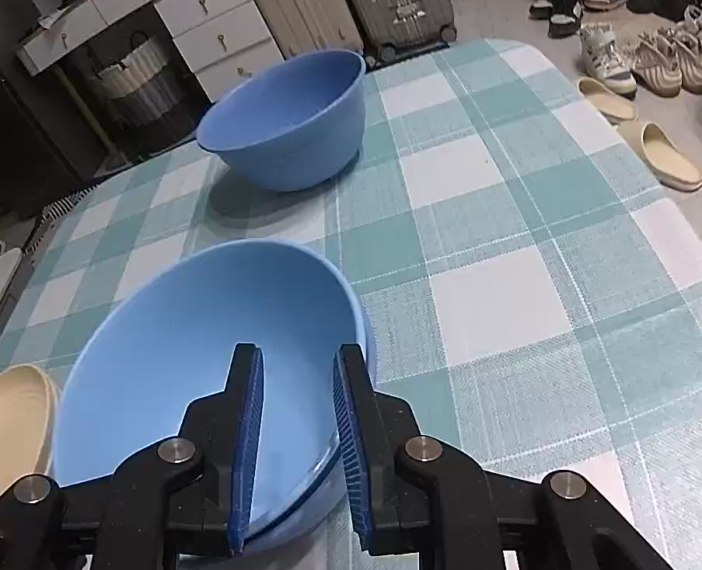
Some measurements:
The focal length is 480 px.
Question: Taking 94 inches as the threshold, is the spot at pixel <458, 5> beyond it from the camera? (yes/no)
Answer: No

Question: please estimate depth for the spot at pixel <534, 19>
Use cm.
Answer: About 148.9 centimeters

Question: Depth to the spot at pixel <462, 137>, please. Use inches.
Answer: About 16.0 inches

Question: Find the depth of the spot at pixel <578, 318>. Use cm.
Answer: About 25.7 centimeters

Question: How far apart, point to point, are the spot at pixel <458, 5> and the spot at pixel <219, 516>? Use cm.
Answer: About 219.7 centimeters

